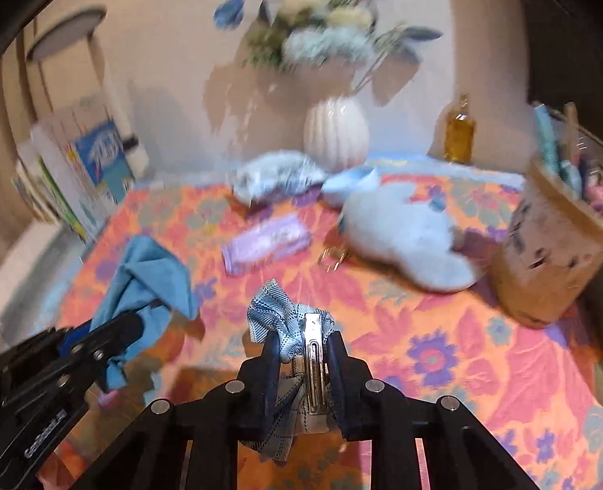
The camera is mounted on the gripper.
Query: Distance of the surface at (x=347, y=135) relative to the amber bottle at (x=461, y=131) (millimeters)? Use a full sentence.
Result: A string stretched from the amber bottle at (x=461, y=131) to the surface at (x=347, y=135) would measure 217 millimetres.
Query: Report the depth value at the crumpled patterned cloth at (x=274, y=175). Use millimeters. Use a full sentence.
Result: In this image, the depth of the crumpled patterned cloth at (x=274, y=175) is roughly 287 millimetres.
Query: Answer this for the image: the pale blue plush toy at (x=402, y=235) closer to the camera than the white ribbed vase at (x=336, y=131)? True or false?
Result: true
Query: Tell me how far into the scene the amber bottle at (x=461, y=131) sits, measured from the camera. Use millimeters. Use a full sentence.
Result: The distance between the lens and the amber bottle at (x=461, y=131) is 320 millimetres.
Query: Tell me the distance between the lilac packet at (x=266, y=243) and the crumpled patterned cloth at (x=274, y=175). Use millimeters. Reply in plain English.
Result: Straight-line distance, the lilac packet at (x=266, y=243) to the crumpled patterned cloth at (x=274, y=175): 103 millimetres.
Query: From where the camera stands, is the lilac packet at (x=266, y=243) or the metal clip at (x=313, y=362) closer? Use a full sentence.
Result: Measured from the camera, the closer of the lilac packet at (x=266, y=243) and the metal clip at (x=313, y=362) is the metal clip.
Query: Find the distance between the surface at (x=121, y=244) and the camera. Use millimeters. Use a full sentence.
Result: The surface at (x=121, y=244) has a depth from the camera of 321 millimetres.
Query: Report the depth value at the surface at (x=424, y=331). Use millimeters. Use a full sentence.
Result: The range from the camera to the surface at (x=424, y=331) is 159 millimetres.
